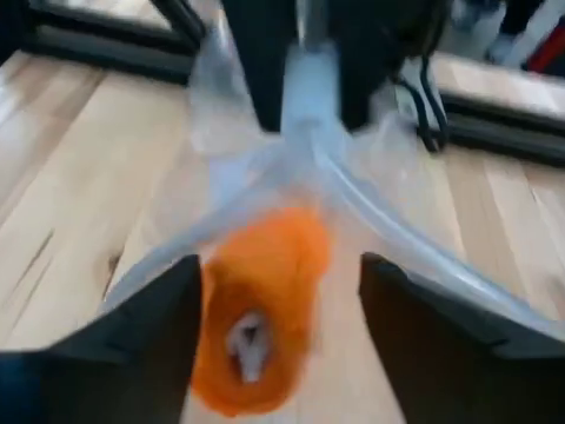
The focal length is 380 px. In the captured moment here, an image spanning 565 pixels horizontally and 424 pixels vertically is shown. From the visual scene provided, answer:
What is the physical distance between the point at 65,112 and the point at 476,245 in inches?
14.83

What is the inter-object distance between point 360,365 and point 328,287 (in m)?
0.055

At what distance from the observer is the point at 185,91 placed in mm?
379

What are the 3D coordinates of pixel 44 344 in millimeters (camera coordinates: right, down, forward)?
(-140, 78, 212)

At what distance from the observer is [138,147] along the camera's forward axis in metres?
0.322

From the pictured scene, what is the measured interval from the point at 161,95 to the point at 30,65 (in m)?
0.135

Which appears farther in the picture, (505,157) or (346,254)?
(505,157)

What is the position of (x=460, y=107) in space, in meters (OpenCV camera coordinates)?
(0.191, -0.113, 0.432)

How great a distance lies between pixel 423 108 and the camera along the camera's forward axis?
390 millimetres

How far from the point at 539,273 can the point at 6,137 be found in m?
0.455

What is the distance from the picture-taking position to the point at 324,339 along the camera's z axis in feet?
0.837

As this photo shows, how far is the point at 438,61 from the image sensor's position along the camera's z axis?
1.704 feet

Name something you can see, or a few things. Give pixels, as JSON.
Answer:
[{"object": "bandage", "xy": [259, 300]}]

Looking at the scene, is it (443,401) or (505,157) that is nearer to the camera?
(443,401)

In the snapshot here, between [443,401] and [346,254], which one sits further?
[346,254]

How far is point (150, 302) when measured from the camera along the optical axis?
0.237 feet

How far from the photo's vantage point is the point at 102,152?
12.20 inches

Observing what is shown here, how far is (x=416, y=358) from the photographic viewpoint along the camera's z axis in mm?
80
